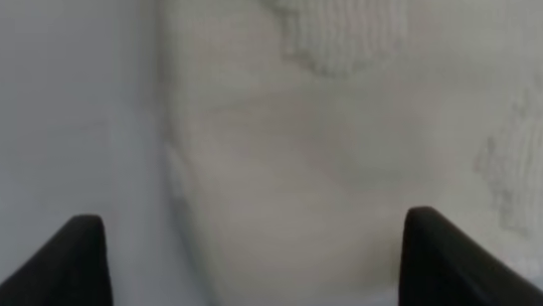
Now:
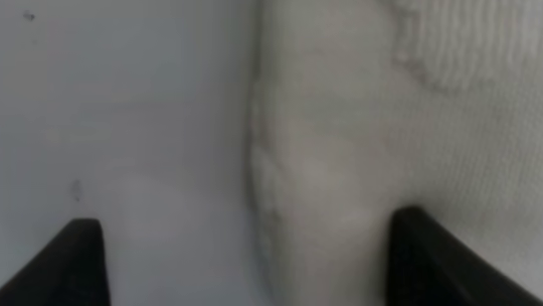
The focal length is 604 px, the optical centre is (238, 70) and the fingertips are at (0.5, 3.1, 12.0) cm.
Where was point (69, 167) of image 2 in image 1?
[35, 179]
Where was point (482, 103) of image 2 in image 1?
[366, 80]
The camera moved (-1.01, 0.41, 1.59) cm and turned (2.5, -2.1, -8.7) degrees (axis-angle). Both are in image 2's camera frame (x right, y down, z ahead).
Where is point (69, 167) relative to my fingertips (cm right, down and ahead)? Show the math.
Match in image 1: (35, 179)
Lens distortion: small
With the camera's turn undone = (35, 179) rotated by (-2.5, 2.1, 8.7) degrees = (42, 175)
Parallax in x = 42 - 69 = -27 px
Pixels from centre = 42 - 238 = -196 px
Depth = (focal length · move right - pixels from centre · move ahead) / parallax = (604 · (-1.01) - (-196) · 1.59) / (-27) = (-610.04 - (-311.64)) / (-27) = -298.4 / (-27) = 11.1 cm
Right of the camera = (x - centre x) · depth / focal length = (69 - 238) · 11.1 / 604 = -3.1 cm
Down from the camera = (y - centre y) · depth / focal length = (167 - 70) · 11.1 / 604 = 1.8 cm
Offset = (right, down, depth) - fingertips = (-3.1, 1.8, 11.1) - (0.5, 3.1, 12.0) = (-3.6, -1.3, -0.9) cm
Between the fingers? maybe
